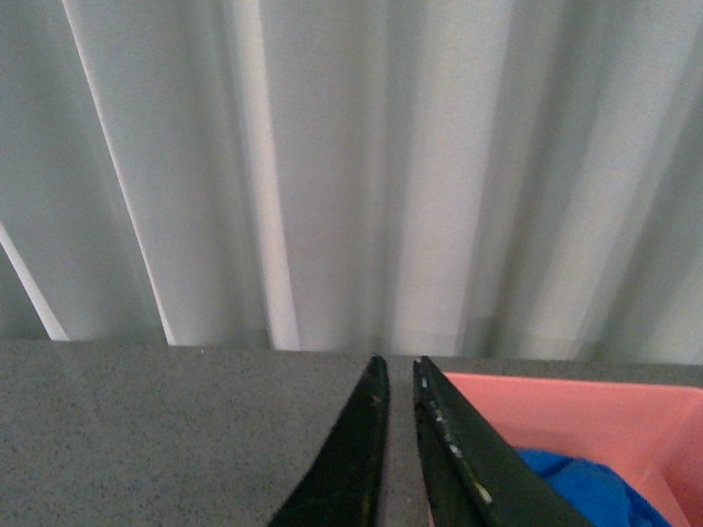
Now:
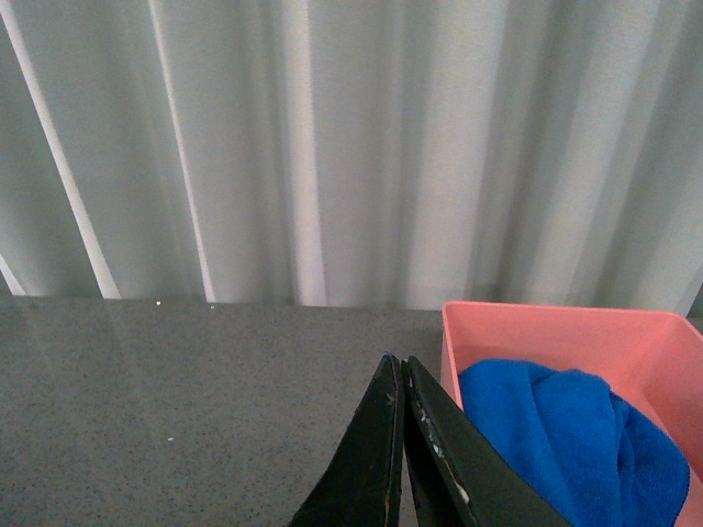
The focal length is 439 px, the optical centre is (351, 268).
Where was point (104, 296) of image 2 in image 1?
[51, 338]
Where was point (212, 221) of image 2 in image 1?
[165, 259]
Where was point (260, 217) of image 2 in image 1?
[224, 252]
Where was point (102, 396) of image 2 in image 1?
[27, 479]
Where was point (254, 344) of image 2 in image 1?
[214, 402]
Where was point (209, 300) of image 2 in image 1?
[168, 342]
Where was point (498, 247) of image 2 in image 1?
[495, 286]
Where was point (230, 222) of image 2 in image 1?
[187, 259]
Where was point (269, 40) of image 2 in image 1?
[224, 49]
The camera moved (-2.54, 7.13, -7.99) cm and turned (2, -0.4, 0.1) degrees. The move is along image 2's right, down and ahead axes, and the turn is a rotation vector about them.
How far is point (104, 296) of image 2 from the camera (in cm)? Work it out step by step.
In image 1: (51, 338)
Lens distortion: small
With the camera's turn undone = (51, 338) rotated by (-2, 0.4, -0.1) degrees = (54, 354)
Parallax in y = 354 - 296 = 58 px
Pixels from centre = 354 - 268 = 86 px
Depth = (focal length * move down - pixels from centre * move ahead) / parallax = (439 * 7.13 - 86 * (-7.99)) / 58 = (3130.07 - (-687.14)) / 58 = 3817.21 / 58 = 65.8 cm
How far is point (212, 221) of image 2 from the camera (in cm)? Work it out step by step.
In image 1: (165, 259)
Lens distortion: small
With the camera's turn undone = (165, 259) rotated by (-2, 0.4, -0.1) degrees = (169, 275)
Parallax in y = 275 - 221 = 54 px
Pixels from centre = 275 - 268 = 7 px
Depth = (focal length * move down - pixels from centre * move ahead) / parallax = (439 * 7.13 - 7 * (-7.99)) / 54 = (3130.07 - (-55.93)) / 54 = 3186 / 54 = 59.0 cm
